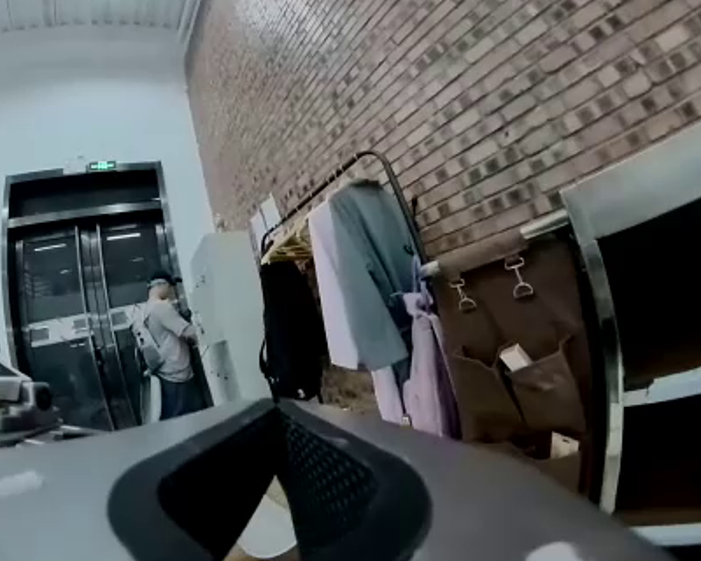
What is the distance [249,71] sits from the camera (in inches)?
66.64

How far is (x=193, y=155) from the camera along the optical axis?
9.375 ft

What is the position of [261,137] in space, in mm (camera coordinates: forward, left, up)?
(1768, 628, 1092)

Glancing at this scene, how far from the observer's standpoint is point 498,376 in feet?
1.385

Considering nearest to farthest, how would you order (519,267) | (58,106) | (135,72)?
(519,267)
(58,106)
(135,72)

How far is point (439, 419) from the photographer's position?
0.694 m

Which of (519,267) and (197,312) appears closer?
(519,267)

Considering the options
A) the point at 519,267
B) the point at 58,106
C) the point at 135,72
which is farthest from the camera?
the point at 135,72

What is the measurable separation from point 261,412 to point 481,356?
500 mm

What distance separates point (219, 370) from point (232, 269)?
98.7 cm

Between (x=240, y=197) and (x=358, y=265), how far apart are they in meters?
1.912

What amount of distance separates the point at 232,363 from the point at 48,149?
10.725 feet

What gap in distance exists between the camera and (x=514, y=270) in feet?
1.367

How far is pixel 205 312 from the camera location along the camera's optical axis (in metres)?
1.799

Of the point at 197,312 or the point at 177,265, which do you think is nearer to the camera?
the point at 197,312

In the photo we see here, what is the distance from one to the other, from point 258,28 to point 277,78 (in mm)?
609

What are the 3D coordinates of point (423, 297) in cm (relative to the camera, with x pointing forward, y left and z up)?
(80.8, -21.8, -5.0)

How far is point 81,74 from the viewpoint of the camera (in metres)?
1.836

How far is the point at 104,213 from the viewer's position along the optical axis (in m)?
1.993

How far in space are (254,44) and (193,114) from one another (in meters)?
2.010

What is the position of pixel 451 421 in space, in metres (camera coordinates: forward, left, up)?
(0.713, -0.297, -0.392)

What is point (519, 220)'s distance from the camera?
0.818m

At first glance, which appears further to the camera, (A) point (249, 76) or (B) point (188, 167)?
(B) point (188, 167)
